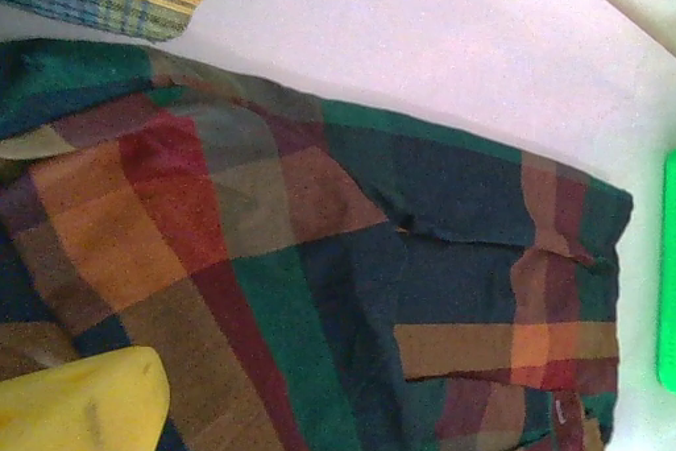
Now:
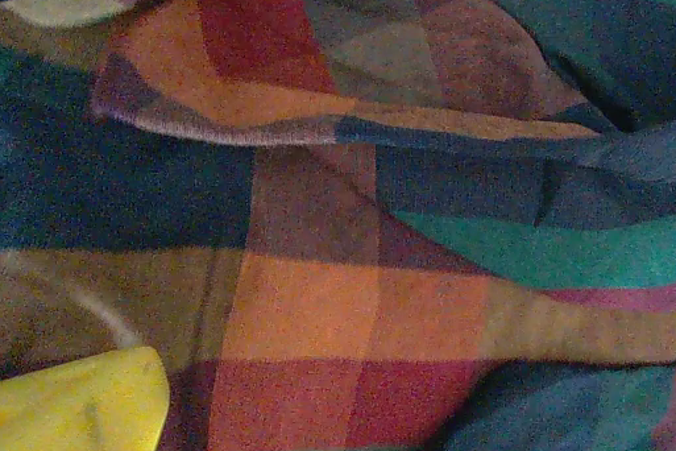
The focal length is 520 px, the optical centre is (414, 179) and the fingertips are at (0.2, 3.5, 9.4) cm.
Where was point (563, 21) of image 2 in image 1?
[371, 161]
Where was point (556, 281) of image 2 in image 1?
[373, 320]
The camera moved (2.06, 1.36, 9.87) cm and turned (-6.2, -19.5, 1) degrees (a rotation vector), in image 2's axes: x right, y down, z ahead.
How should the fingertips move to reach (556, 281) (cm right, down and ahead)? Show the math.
Match in image 1: (373, 320)
Lens distortion: too large to triangulate
Depth by eye ≈ 20.8 cm
Right of the camera = (x − centre x) × depth / focal length = (556 − 414) × 20.8 / 520 = 5.7 cm
Down from the camera = (y − centre y) × depth / focal length = (281 − 179) × 20.8 / 520 = 4.1 cm
Offset = (right, down, depth) − fingertips = (5.7, 4.1, 20.8) − (0.2, 3.5, 9.4) = (5.5, 0.6, 11.4) cm
Between the fingers? no
